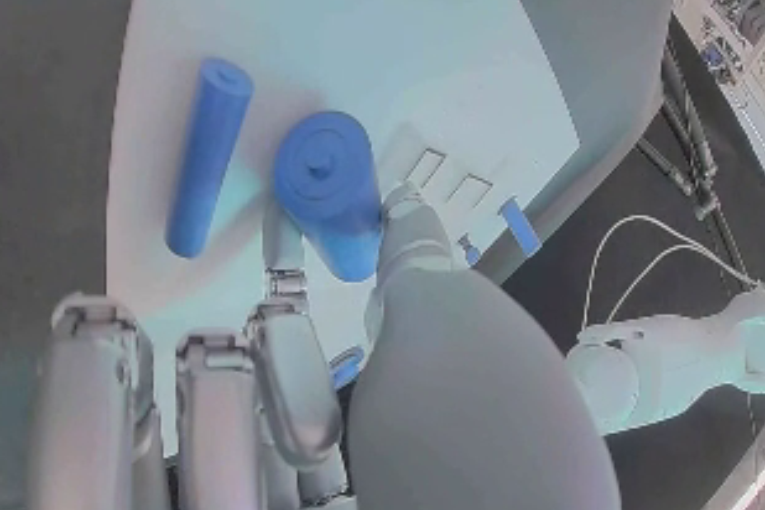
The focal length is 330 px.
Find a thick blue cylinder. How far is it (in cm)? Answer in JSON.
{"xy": [221, 95], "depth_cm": 7.0}
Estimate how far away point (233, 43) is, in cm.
7.3
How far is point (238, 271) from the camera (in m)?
0.15
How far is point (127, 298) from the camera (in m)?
0.12
